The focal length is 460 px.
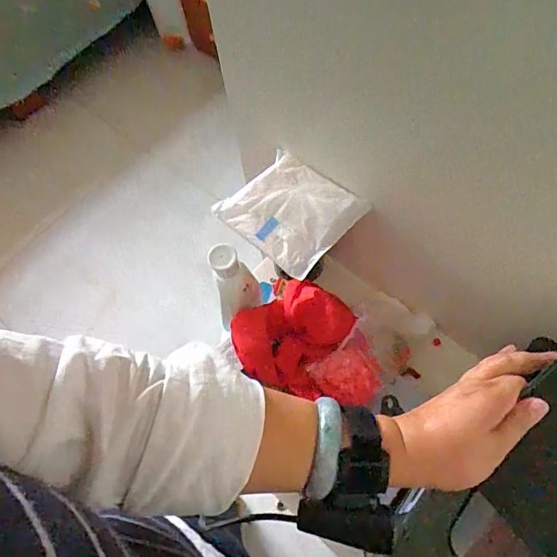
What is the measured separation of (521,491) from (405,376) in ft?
0.68

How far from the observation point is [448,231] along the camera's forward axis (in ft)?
1.84

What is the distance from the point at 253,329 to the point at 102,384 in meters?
0.25

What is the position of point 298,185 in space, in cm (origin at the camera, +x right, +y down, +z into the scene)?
(2.1, -9.7, 47.8)

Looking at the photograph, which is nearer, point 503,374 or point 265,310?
point 503,374

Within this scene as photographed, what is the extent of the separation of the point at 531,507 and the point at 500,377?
0.301 ft

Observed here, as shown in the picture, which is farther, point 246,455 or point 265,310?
point 265,310

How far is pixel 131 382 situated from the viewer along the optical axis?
280 mm

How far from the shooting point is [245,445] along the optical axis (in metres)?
0.29

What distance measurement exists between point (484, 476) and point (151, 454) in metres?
0.23

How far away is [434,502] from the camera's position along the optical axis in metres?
0.33

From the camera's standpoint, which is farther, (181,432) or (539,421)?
(539,421)

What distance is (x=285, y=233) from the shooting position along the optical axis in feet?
1.48

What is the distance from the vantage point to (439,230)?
563 mm

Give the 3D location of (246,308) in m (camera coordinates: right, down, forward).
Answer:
(-0.036, 0.034, 0.517)

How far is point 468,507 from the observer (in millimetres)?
327

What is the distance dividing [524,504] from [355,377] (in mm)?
192

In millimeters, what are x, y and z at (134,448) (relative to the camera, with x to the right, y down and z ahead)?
(-88, 103, 282)

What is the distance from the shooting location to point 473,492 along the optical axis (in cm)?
32.8

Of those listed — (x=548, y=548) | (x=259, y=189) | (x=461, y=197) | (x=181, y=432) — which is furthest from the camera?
(x=461, y=197)

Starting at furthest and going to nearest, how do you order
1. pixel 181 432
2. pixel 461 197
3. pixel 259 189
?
pixel 461 197 → pixel 259 189 → pixel 181 432

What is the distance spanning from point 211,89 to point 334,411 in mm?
291

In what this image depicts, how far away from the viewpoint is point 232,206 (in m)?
0.47
